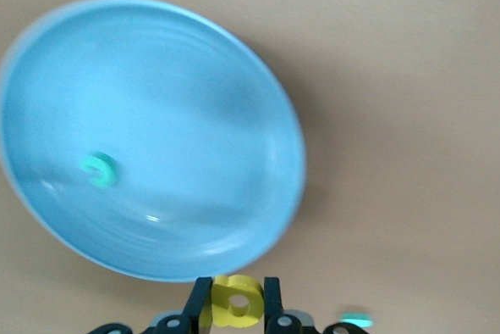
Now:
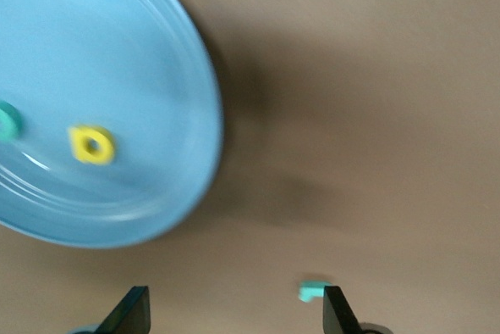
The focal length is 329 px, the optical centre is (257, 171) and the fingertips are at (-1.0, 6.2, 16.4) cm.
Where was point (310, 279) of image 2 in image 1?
[350, 311]
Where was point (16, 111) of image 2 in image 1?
[114, 160]
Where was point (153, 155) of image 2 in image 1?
[234, 194]
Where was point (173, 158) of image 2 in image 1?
[254, 190]
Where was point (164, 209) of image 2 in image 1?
[252, 239]
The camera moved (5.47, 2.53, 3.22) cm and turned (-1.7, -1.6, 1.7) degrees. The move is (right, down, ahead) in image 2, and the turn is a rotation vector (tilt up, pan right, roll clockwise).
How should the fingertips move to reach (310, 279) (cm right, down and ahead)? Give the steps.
Same point in image 1: (350, 311)
Lens distortion: small
Corrected for the turn = (350, 311) rotated by (1.7, 1.6, -1.7) degrees = (363, 298)
Parallax in x = 363 - 310 = 53 px
Pixels from centre = 363 - 257 = 106 px
Depth = (focal length * move right - pixels from centre * move ahead) / parallax = (329 * 5.47 - 106 * 3.22) / 53 = (1799.63 - 341.32) / 53 = 1458.31 / 53 = 27.5 cm
Right of the camera = (x - centre x) * depth / focal length = (310 - 257) * 27.5 / 329 = 4.4 cm
Down from the camera = (y - centre y) * depth / focal length = (279 - 171) * 27.5 / 329 = 9.0 cm
Offset = (right, down, depth) - fingertips = (4.4, 9.0, 27.5) - (-1.0, 6.2, 16.4) = (5.4, 2.8, 11.1) cm
If I closed now, would that point be between the fingertips? no
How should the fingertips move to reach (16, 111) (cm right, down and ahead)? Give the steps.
Same point in image 1: (114, 160)
Lens distortion: small
Corrected for the turn = (114, 160) rotated by (1.7, 1.6, -1.7) degrees = (124, 154)
Parallax in x = 124 - 16 = 108 px
Pixels from centre = 124 - 257 = -133 px
Depth = (focal length * move right - pixels from centre * move ahead) / parallax = (329 * 5.47 - (-133) * 3.22) / 108 = (1799.63 - (-428.26)) / 108 = 2227.89 / 108 = 20.6 cm
Right of the camera ≈ -15.3 cm
Down from the camera ≈ -3.8 cm
Offset = (right, down, depth) - fingertips = (-15.3, -3.8, 20.6) - (-1.0, 6.2, 16.4) = (-14.3, -10.0, 4.2) cm
If I closed now, would that point be between the fingertips? no
